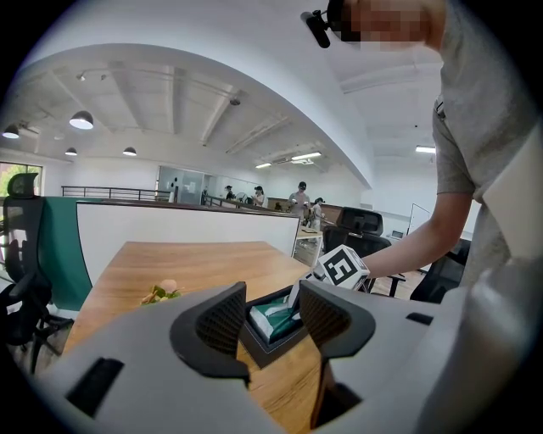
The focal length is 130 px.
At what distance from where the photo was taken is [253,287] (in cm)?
47.6

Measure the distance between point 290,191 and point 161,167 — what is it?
5.625 m

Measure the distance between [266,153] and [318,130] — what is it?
14.839 ft

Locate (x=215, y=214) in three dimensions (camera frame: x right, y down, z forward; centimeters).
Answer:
(-38.9, -2.3, 83.9)

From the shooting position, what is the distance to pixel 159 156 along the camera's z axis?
393.5cm

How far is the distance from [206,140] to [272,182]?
3.598 m

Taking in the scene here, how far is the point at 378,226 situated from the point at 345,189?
398.1 centimetres

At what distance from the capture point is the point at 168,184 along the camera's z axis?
175.87 inches

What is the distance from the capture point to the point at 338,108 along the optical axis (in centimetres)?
160.2

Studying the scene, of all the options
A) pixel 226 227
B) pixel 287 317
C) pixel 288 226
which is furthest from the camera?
pixel 288 226

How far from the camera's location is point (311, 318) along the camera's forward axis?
0.075m

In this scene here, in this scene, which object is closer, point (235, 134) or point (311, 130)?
point (311, 130)

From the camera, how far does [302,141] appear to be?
394.2 cm

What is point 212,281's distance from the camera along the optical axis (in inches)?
17.91

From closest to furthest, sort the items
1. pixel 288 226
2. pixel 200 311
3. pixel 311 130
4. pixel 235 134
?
pixel 200 311, pixel 288 226, pixel 311 130, pixel 235 134

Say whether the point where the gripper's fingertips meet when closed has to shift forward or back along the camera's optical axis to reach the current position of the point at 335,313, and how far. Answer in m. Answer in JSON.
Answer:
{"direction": "back", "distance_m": 0.057}

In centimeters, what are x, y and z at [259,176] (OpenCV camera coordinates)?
(-59.4, -200.4, 597.7)

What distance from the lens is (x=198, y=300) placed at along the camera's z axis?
70mm

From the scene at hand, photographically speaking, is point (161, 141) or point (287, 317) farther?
point (161, 141)

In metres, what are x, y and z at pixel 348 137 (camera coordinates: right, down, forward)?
(1.396, -1.470, 1.900)

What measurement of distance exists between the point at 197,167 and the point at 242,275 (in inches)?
235.98

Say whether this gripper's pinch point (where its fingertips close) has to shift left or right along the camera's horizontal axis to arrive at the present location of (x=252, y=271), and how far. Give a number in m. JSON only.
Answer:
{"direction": "left", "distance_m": 0.102}

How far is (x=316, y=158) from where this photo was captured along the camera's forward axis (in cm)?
458.8

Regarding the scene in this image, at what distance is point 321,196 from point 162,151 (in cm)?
668.1

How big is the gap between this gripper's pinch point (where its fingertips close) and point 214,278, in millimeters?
485

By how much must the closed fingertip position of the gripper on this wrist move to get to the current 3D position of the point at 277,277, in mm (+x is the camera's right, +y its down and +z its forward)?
(23, 234, 475)
